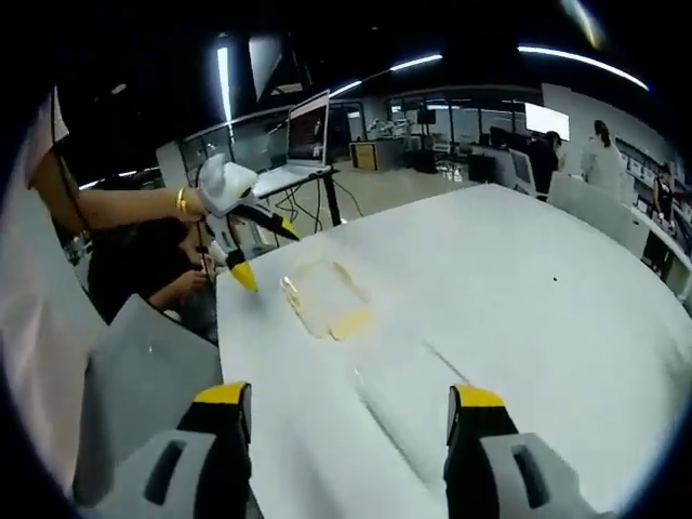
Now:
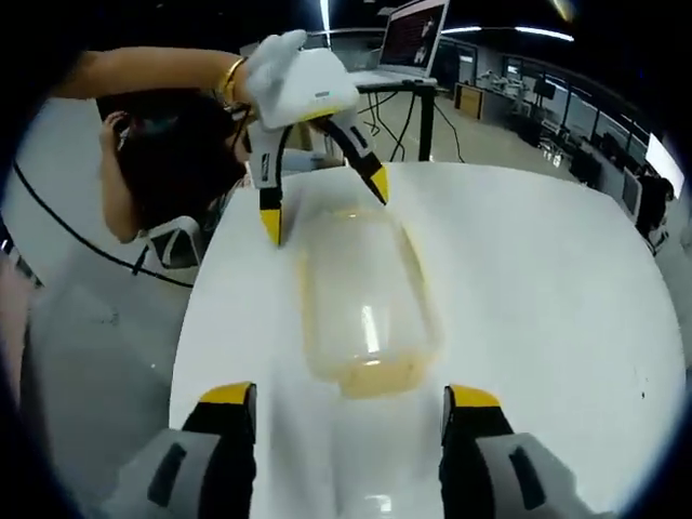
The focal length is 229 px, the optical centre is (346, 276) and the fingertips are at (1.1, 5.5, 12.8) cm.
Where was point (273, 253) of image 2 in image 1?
[254, 302]
